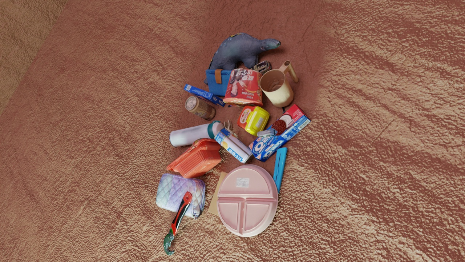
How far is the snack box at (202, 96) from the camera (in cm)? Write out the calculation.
Edge pixels: (184, 86), (225, 103)
True span across the view ≈ 16.9 cm
Span in pixels = √((225 - 184)² + (103 - 86)²) = 44 px
Focal length ≈ 330 px
Depth = focal length · true span / span in pixels = 330 · 16.9 / 44 = 126.7 cm
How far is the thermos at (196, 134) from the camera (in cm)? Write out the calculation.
Edge pixels: (169, 139), (224, 127)
True span across the view ≈ 21.1 cm
Span in pixels = √((224 - 169)² + (139 - 127)²) = 56 px
Depth = focal length · true span / span in pixels = 330 · 21.1 / 56 = 124.3 cm
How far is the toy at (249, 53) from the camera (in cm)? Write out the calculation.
Edge pixels: (208, 68), (280, 42)
True span across the view ≈ 28.5 cm
Span in pixels = √((280 - 208)² + (68 - 42)²) = 77 px
Depth = focal length · true span / span in pixels = 330 · 28.5 / 77 = 122.1 cm
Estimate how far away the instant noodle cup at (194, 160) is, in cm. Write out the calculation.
Edge pixels: (181, 175), (218, 143)
True span across the view ≈ 17.0 cm
Span in pixels = √((218 - 181)² + (175 - 143)²) = 49 px
Depth = focal length · true span / span in pixels = 330 · 17.0 / 49 = 114.5 cm
